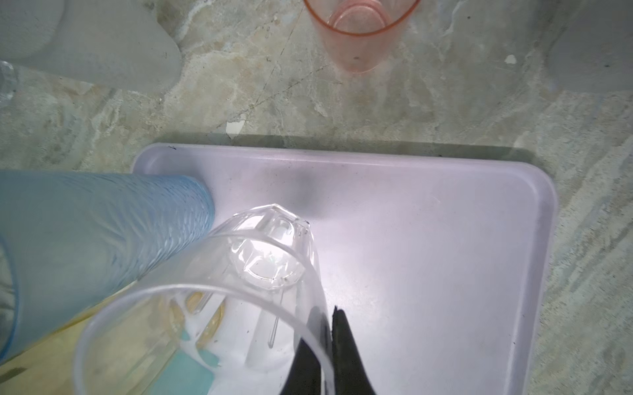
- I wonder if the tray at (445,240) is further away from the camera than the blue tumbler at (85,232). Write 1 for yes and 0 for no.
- 1
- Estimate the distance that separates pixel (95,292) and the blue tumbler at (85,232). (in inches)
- Approx. 1.2 in
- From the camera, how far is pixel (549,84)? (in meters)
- Approx. 0.182 m
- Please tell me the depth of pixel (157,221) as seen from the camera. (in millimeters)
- Approx. 151 mm
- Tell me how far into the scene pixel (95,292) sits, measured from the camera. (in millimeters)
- Approx. 115 mm
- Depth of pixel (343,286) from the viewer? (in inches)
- Approx. 8.5 in
